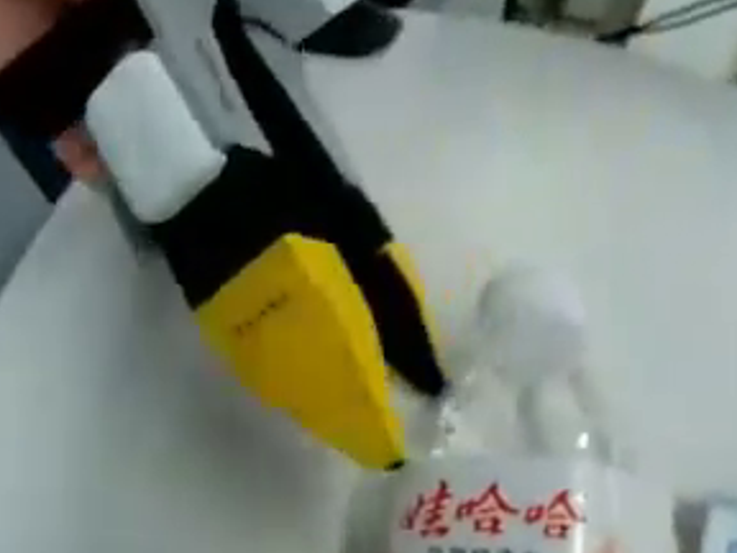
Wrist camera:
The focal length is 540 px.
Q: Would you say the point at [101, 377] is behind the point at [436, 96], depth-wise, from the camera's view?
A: no
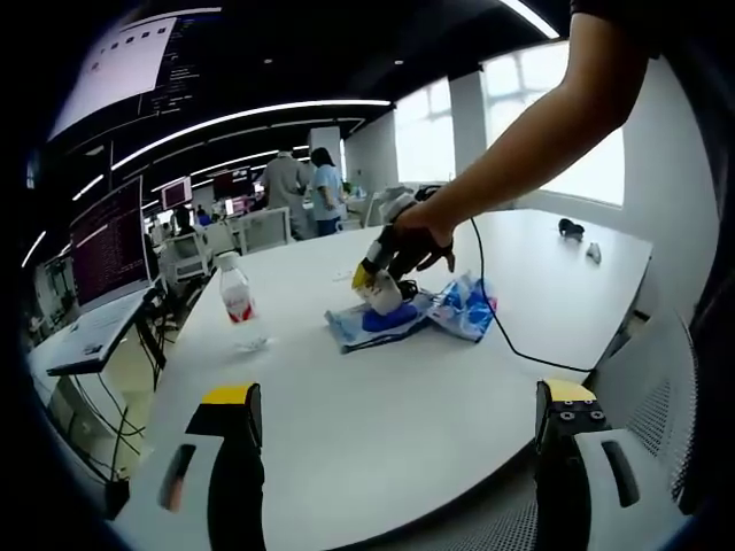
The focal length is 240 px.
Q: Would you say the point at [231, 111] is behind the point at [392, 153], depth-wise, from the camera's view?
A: no
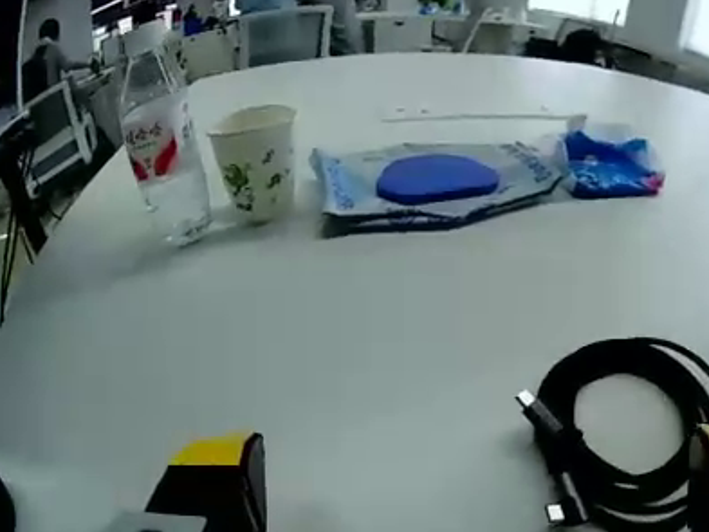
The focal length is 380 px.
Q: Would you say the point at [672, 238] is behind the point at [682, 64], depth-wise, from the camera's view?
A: no
